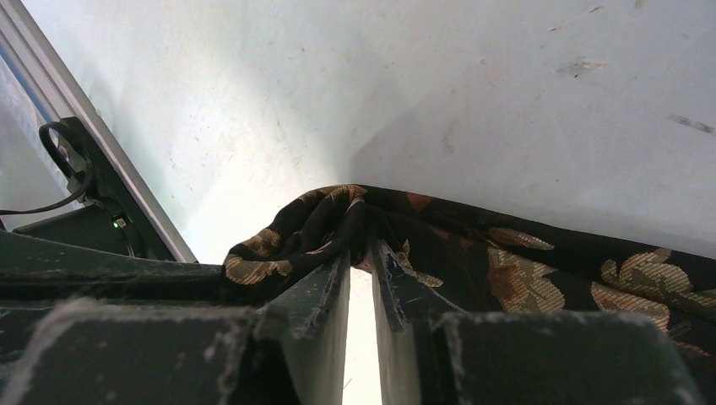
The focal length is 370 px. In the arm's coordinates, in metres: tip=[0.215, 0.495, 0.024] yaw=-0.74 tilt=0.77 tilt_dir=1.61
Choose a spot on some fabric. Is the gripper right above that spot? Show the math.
Fabric: at (501, 261)
Spot straight below the gripper: (359, 246)
Error right in the picture ~ 0.054 m
Error up in the picture ~ 0.007 m (measured in the arm's xy plane; from this camera angle, the point appears below the landing spot)
Picture right, in the arm's axes = (cos(yaw), sin(yaw)) = (cos(-0.74), sin(-0.74)) = (0.738, -0.674)
Picture up, in the arm's axes = (-sin(yaw), cos(yaw)) = (0.674, 0.738)
Move = error right * picture right + error up * picture up = 0.054 * (0.738, -0.674) + 0.007 * (0.674, 0.738) = (0.045, -0.031) m
Target = tip + move = (0.215, 0.495) + (0.045, -0.031) = (0.260, 0.464) m
Distance to move = sqrt(0.045**2 + (-0.031)**2) = 0.055 m
Lined up (within 0.02 m)? 0.055 >= 0.02, so no
